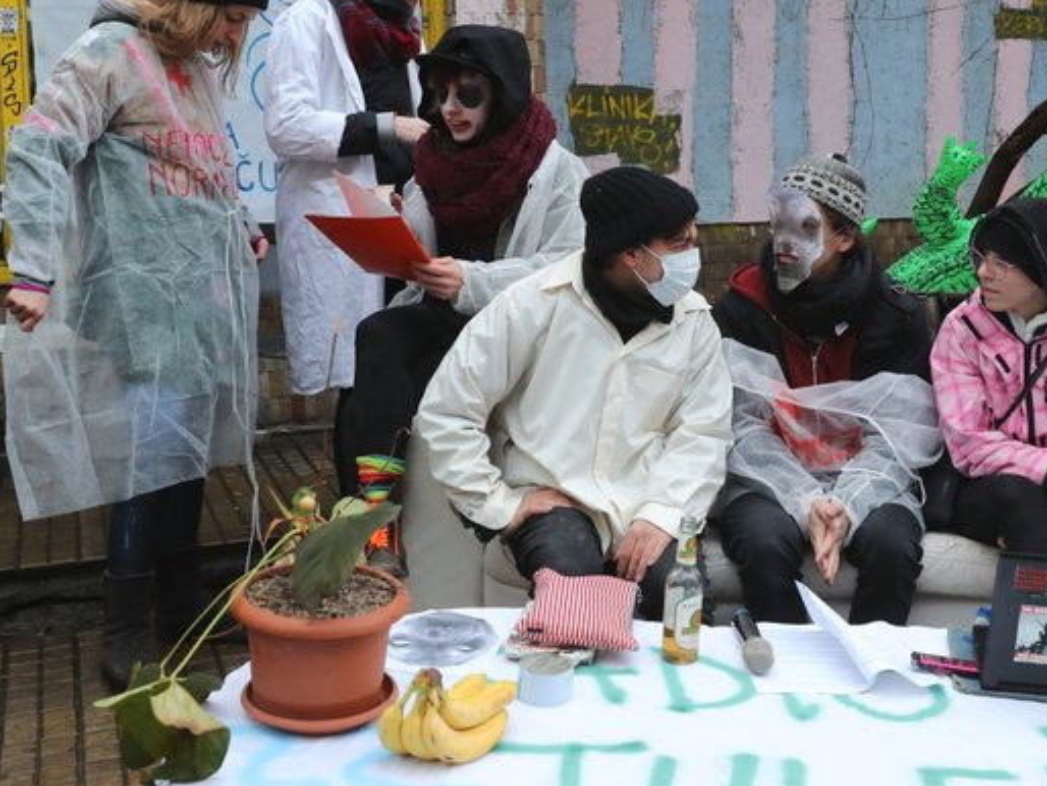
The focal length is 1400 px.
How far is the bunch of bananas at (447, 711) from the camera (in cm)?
195.6
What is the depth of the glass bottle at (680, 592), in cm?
235.9
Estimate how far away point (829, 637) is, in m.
2.39
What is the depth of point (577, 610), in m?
2.40
